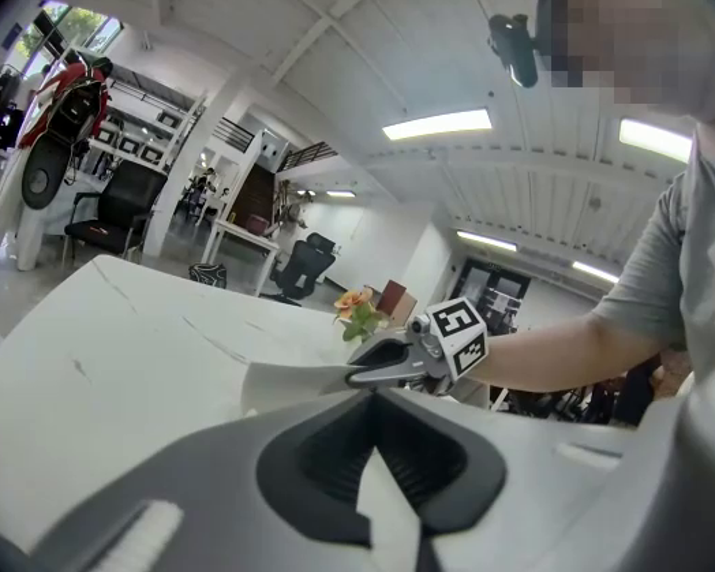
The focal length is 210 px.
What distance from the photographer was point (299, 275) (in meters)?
2.348

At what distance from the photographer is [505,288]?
4383 mm

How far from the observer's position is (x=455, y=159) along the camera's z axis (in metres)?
2.193

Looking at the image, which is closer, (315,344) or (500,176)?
(315,344)

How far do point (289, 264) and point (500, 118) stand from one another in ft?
8.884

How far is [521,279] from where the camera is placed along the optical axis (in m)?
4.173

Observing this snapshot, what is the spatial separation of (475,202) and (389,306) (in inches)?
96.39

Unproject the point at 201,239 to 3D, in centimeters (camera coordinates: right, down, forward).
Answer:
(-298.6, -89.3, 338.3)

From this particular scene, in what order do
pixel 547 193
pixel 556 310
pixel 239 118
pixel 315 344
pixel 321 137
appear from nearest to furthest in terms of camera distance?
pixel 315 344, pixel 547 193, pixel 321 137, pixel 556 310, pixel 239 118

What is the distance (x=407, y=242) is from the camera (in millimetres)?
3961

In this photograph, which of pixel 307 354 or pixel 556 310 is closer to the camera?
pixel 307 354

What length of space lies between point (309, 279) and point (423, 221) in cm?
260.3

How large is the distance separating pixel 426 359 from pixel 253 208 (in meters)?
7.008

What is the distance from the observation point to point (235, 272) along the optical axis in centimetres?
292.4

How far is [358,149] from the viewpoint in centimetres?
324.6

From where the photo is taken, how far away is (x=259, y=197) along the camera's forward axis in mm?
6098

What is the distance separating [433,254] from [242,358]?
4389mm

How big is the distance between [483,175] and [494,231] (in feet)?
4.994

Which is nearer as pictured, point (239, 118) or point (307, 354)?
point (307, 354)

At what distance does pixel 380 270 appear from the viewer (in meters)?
4.244

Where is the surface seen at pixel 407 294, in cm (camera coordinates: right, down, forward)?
(94.2, 15.4, 381.2)

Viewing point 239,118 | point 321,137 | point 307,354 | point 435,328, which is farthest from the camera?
point 239,118

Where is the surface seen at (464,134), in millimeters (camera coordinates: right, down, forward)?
(1223, -1776, 1906)
